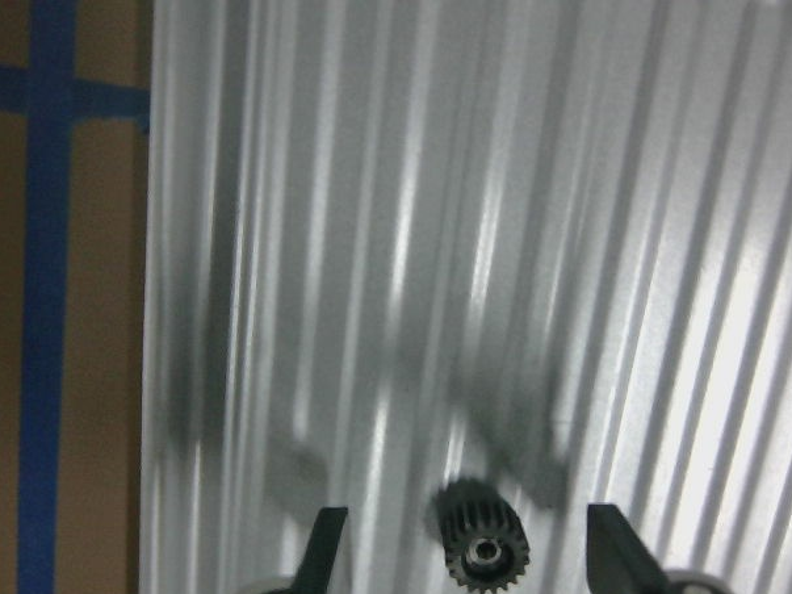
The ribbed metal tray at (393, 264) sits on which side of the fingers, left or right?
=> left
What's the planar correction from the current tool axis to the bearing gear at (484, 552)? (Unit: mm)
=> right by 4 / down by 4
